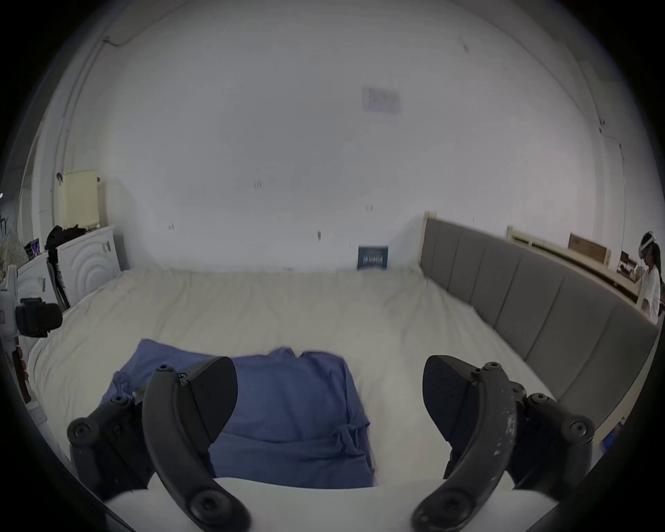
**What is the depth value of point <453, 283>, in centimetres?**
around 70.8 centimetres

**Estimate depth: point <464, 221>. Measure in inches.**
around 42.7 inches

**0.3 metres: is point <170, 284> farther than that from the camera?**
yep

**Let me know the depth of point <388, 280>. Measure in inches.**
around 36.0 inches

